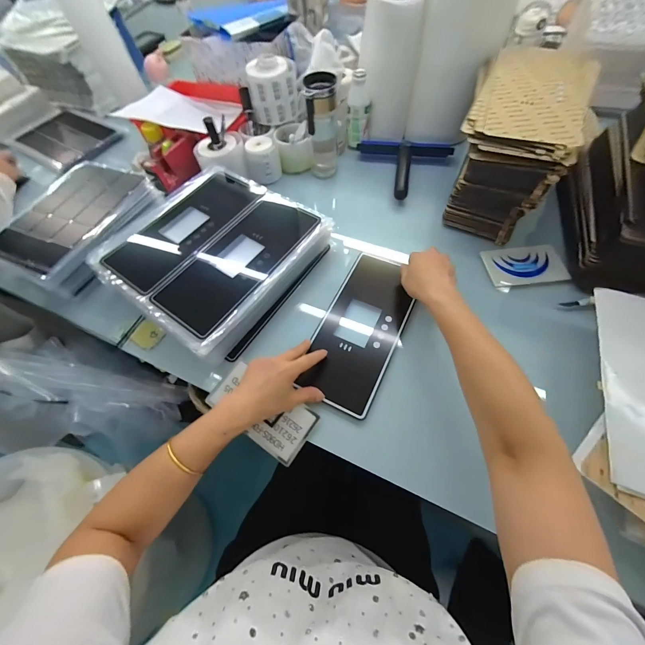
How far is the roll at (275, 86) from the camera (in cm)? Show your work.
Edges: (270, 54), (270, 127)
Actual size ≈ 16.1 cm
Size in pixels = 127 − 54 = 73 px
Focal length ≈ 300 px
Distance = focal length × actual size / size in pixels = 300 × 16.1 / 73 = 66.2 cm
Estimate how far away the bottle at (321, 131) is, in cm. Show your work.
Edges: (319, 71), (323, 178)
Actual size ≈ 22.8 cm
Size in pixels = √((323 − 319)² + (178 − 71)²) = 107 px
Distance = focal length × actual size / size in pixels = 300 × 22.8 / 107 = 63.9 cm
